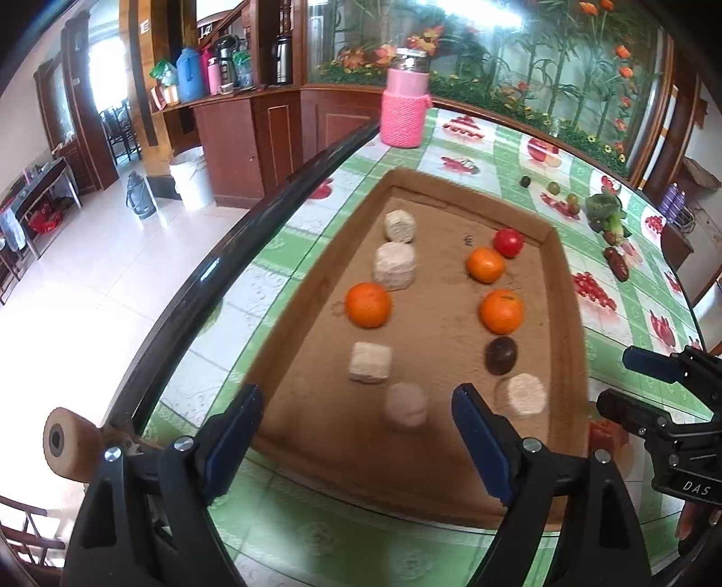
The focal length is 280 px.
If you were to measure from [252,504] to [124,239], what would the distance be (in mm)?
2083

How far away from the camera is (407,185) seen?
0.947 feet

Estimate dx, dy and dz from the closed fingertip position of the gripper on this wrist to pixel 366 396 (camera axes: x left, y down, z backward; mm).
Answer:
(-6, 18, -37)

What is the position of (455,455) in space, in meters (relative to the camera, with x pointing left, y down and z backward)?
(-0.060, 0.087, -0.145)

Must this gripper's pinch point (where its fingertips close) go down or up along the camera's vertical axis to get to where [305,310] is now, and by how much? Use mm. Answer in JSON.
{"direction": "up", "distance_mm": 35}

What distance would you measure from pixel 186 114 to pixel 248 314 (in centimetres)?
199.9

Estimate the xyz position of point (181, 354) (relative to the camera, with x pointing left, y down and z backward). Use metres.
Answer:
(0.130, 0.032, -0.175)

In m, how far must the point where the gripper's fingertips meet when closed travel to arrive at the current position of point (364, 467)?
0.056

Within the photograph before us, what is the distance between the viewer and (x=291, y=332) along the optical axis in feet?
0.568

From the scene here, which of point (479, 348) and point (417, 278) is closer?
point (479, 348)

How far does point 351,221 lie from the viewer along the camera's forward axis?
0.223 meters

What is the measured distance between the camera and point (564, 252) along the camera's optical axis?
0.217 metres

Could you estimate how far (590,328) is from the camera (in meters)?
0.210

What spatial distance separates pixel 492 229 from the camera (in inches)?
11.10

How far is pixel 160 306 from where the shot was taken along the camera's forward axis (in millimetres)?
1071

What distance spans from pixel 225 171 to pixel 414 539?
1.718 metres

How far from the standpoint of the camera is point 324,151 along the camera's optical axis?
0.384 meters

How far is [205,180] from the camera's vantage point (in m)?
1.425

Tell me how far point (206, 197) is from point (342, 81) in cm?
111.0

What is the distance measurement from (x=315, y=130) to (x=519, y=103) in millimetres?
1010

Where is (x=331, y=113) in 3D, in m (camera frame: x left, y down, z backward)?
(0.122, -0.961, -1.096)

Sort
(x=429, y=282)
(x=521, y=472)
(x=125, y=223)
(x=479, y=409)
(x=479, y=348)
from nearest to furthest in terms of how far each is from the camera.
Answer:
(x=521, y=472) < (x=479, y=409) < (x=479, y=348) < (x=429, y=282) < (x=125, y=223)

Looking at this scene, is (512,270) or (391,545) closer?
(391,545)

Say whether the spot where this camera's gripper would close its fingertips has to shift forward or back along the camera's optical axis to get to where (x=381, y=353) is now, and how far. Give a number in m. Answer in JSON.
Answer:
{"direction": "forward", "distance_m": 0.031}

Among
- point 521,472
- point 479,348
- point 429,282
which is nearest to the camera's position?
point 521,472

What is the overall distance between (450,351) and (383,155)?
0.345 meters
